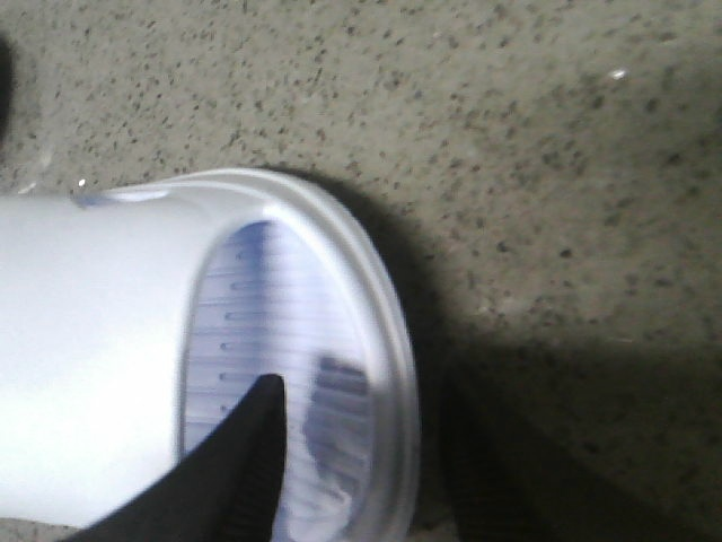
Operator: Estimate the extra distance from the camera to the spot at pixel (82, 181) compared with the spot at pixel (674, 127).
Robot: Approx. 4 inches
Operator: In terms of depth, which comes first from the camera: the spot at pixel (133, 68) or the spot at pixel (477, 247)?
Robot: The spot at pixel (477, 247)
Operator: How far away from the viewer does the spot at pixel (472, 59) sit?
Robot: Approx. 5 inches
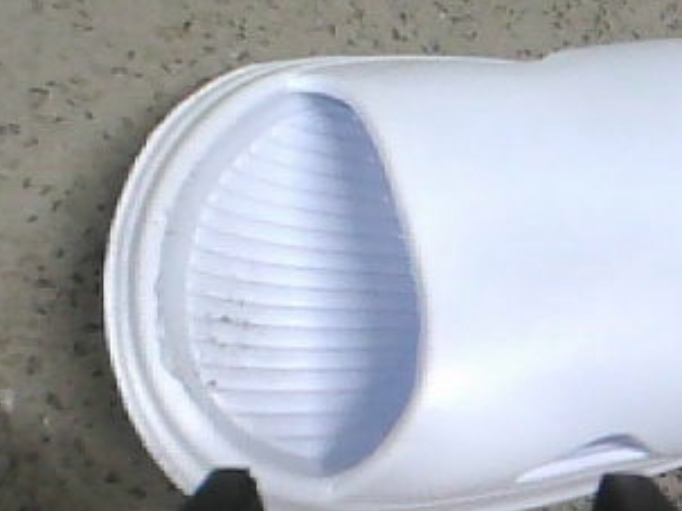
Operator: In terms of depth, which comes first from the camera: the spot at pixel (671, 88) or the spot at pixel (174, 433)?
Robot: The spot at pixel (174, 433)
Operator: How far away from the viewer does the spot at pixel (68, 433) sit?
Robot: Approx. 8 inches
